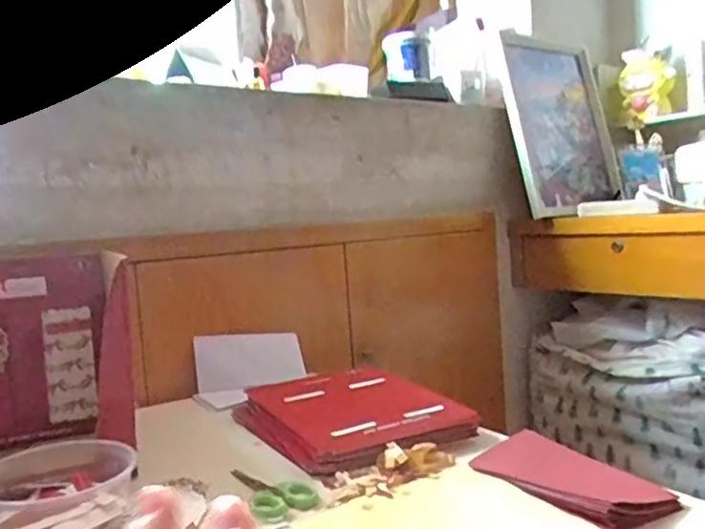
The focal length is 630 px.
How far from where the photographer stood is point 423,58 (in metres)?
1.444

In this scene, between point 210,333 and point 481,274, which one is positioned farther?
point 481,274

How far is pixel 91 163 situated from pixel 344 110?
19.56 inches

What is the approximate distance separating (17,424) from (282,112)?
26.07 inches

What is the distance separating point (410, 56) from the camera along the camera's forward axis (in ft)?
4.711

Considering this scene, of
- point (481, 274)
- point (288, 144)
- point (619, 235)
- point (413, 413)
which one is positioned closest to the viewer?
point (413, 413)

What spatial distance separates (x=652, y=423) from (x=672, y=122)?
28.74 inches

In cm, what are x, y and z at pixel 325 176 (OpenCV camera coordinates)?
(-5.3, -17.2, 122.4)

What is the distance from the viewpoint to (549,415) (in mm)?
1475

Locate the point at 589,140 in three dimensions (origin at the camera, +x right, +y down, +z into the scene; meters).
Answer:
(0.652, -0.340, 1.726)

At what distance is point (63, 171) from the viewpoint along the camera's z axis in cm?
92.3

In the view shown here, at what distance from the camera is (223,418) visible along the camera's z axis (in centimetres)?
87.0

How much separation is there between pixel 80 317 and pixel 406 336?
735 millimetres

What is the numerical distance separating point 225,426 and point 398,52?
3.206 feet

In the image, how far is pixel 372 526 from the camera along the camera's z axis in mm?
569

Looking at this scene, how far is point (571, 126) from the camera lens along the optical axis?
1778 mm

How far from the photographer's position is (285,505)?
599 mm

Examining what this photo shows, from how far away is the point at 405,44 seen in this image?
143.3 cm

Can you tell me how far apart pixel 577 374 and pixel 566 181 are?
52.4 cm

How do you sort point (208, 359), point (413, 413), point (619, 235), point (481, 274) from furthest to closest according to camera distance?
point (481, 274)
point (619, 235)
point (208, 359)
point (413, 413)

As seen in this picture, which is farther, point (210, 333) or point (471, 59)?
point (471, 59)

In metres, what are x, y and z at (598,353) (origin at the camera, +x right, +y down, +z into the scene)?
(0.544, 0.197, 1.388)

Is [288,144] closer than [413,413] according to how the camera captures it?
No
